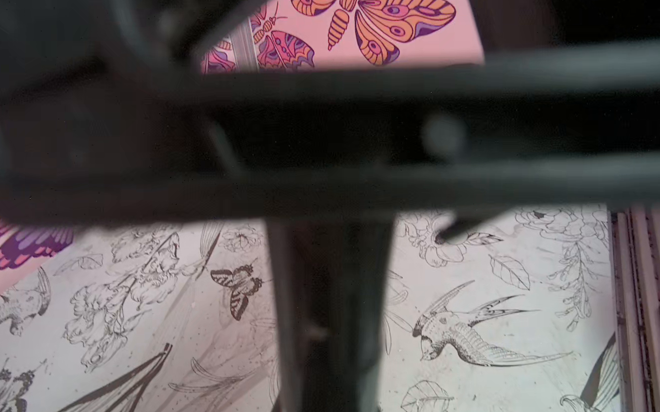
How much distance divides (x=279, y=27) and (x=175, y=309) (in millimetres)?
529

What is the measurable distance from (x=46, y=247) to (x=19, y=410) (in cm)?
24.3

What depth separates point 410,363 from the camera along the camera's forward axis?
1.149ft

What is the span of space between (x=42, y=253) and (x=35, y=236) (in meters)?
0.028

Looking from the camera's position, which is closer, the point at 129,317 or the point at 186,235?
the point at 129,317

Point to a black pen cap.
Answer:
(331,316)

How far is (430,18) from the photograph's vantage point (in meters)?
0.523

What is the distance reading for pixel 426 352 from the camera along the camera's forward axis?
14.02 inches

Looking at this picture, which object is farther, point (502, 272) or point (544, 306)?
point (502, 272)

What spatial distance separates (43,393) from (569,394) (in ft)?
1.731

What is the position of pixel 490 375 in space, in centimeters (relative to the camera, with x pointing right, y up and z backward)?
(15.8, -15.7, -33.5)

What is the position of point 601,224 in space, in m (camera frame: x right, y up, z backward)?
(0.378, -0.024, -0.476)

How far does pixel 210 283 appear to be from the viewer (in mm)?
444

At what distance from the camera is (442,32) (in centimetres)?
52.4

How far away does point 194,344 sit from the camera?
1.250 ft

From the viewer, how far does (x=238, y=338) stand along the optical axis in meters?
0.383

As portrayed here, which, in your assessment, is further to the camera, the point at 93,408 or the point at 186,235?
the point at 186,235

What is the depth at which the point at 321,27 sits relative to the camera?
0.625 meters
